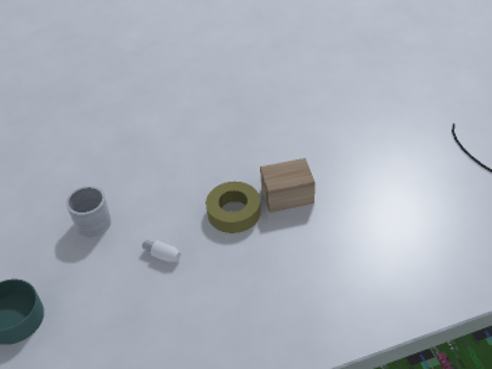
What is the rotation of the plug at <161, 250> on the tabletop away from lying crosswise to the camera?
28°
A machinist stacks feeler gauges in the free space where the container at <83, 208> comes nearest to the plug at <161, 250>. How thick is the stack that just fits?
0.052 metres
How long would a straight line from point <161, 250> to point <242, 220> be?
0.091 metres
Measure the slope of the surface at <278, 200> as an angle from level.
90°
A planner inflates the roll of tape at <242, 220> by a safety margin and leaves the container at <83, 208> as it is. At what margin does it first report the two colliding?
0.106 metres
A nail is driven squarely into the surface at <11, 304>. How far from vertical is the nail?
0°
